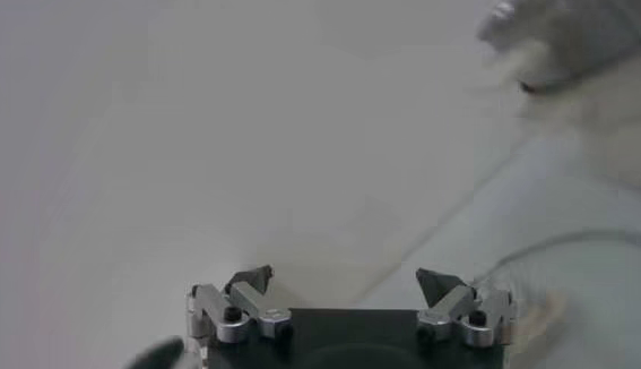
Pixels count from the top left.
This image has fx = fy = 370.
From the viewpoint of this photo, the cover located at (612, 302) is 0.31 m away.
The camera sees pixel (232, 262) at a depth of 0.69 m.
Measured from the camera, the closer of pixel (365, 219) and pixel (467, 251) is pixel (467, 251).
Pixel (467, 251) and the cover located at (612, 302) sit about 0.23 m from each other.
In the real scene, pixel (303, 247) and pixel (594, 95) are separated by 0.50 m, point to point.
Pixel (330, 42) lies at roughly 0.59 m from the camera.
